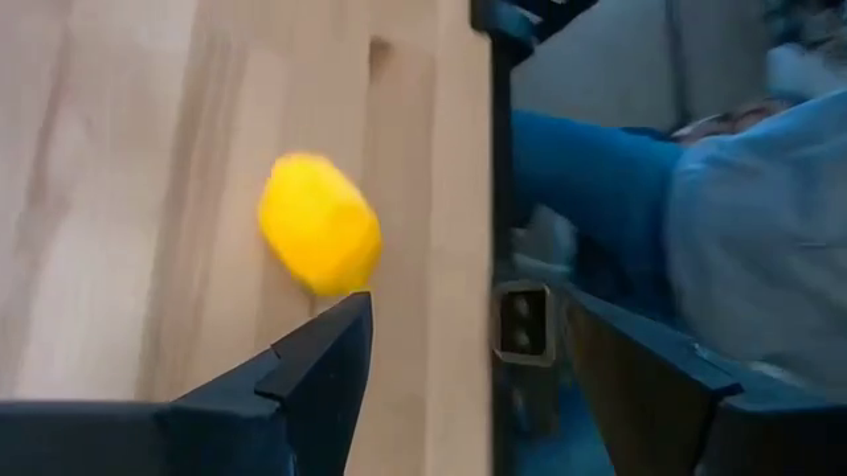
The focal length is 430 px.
The real width of the yellow lemon seen at <319, 224> is roughly 0.063m.
